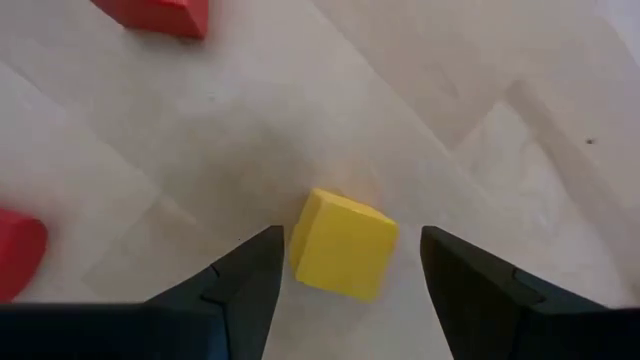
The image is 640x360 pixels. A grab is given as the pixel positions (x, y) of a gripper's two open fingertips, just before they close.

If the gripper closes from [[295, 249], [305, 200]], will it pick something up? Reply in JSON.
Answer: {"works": false, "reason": "too_narrow"}

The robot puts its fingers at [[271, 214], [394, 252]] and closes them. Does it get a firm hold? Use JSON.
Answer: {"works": true}

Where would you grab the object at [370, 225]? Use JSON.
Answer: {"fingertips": [[266, 223], [395, 255]]}

